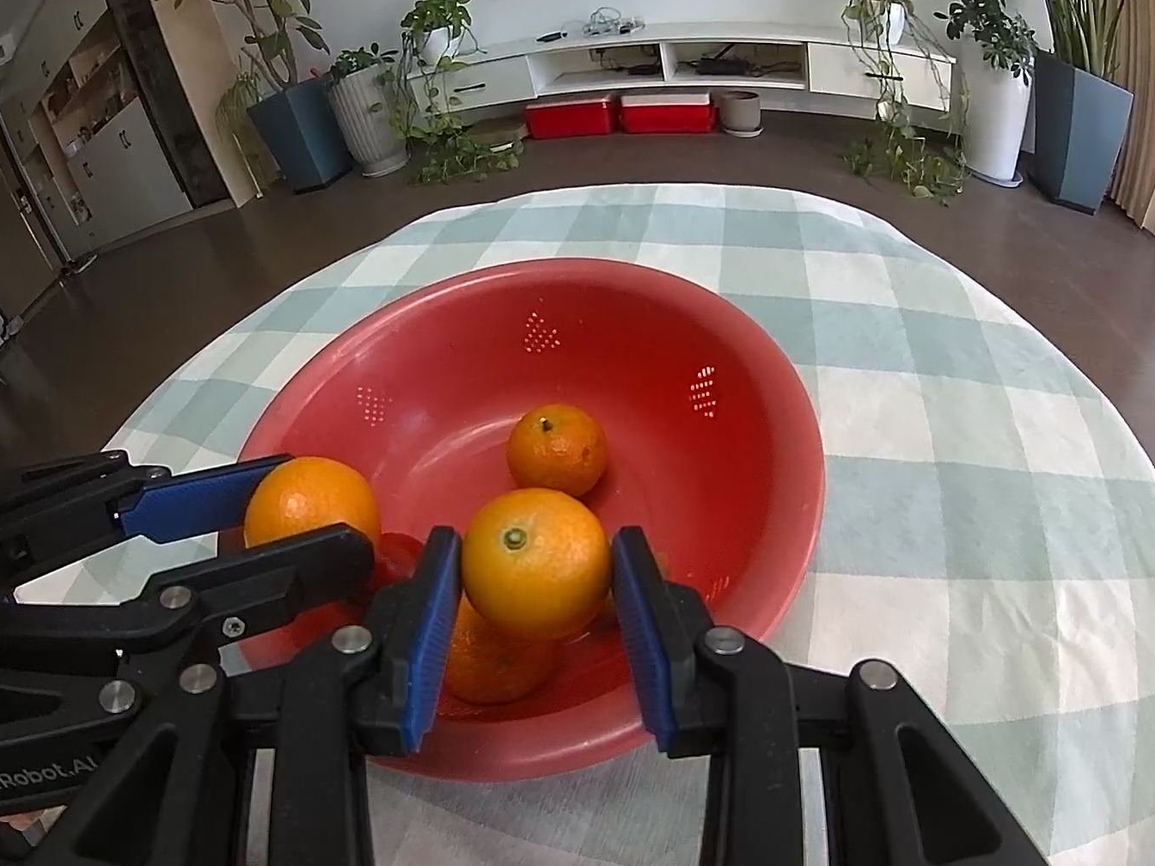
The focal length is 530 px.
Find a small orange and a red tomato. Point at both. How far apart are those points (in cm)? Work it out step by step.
Small orange: at (557, 448), depth ~ 18.5 cm
Red tomato: at (396, 556), depth ~ 16.6 cm
Offset across the image ~ 6.4 cm
Depth offset = 18.5 - 16.6 = 1.9 cm
Distance = sqrt(offset across the image**2 + depth offset**2) = sqrt(6.4**2 + 1.9**2) = 6.7 cm
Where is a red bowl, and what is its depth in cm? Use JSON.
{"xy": [757, 414], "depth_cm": 15.0}
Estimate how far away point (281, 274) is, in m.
1.67
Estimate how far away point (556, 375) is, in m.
0.23
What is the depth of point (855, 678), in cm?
6.4
